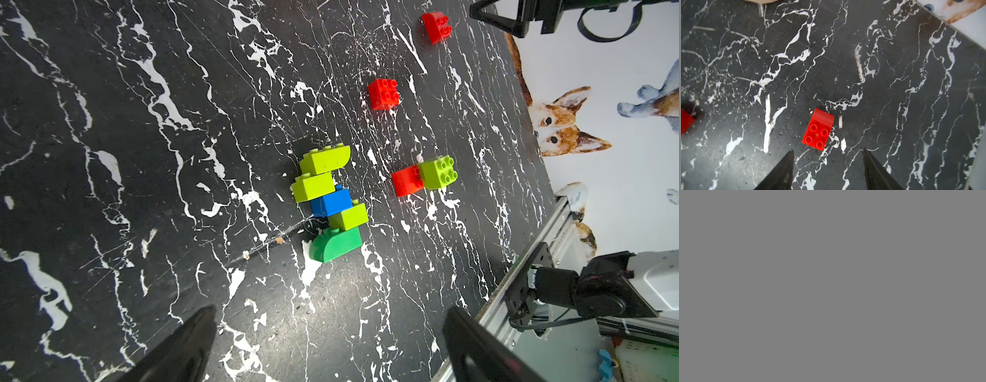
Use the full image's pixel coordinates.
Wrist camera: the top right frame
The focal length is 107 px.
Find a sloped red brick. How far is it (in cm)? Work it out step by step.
Location: (818, 132)
Endpoints: (808, 125), (829, 133)
Span in the image = √((829 − 808)² + (133 − 125)²) = 22 px
Actual span ≈ 3.1 cm
Distance = focal length × actual span ÷ span in the image = 107 × 3.1 ÷ 22 = 15.1 cm
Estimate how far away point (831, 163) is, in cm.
16.9
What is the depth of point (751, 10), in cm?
16.5
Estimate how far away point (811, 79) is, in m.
0.17
